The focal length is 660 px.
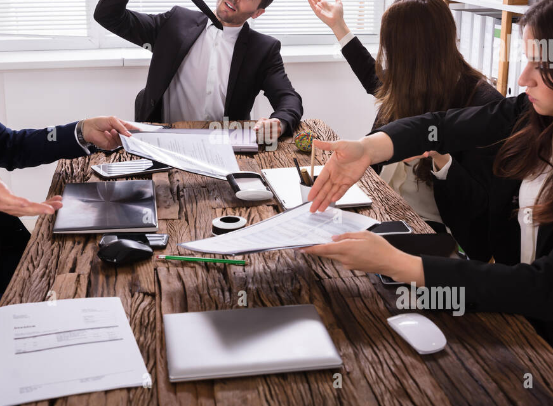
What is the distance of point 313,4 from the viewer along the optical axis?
2576 mm

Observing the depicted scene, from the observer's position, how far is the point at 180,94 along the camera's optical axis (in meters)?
2.88

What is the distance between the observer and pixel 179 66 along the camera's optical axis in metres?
2.83

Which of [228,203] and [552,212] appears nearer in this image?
[552,212]

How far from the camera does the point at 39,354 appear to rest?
95 centimetres

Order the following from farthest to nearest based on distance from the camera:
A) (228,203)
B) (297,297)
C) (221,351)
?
(228,203), (297,297), (221,351)

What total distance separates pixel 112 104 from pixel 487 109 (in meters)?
2.36

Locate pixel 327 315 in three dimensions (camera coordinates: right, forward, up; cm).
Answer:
(8, 110, -18)

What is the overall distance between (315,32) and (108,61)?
1.27 m

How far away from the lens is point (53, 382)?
889mm

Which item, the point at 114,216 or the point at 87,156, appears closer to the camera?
the point at 114,216

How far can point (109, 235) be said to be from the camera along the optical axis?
53.4 inches

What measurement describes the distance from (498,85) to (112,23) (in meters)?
1.61

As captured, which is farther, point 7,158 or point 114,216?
point 7,158

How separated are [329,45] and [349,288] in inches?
118

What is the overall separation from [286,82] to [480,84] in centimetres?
90

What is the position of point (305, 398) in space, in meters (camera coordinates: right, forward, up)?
(0.04, 0.89, -0.26)

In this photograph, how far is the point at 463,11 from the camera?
322 centimetres

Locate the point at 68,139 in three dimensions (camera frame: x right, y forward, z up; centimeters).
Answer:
(-62, 192, 19)

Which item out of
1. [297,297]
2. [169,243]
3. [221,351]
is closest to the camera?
[221,351]

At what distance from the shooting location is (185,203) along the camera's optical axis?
5.34ft

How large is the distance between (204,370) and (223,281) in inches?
11.6

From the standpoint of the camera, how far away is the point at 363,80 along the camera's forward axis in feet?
8.56
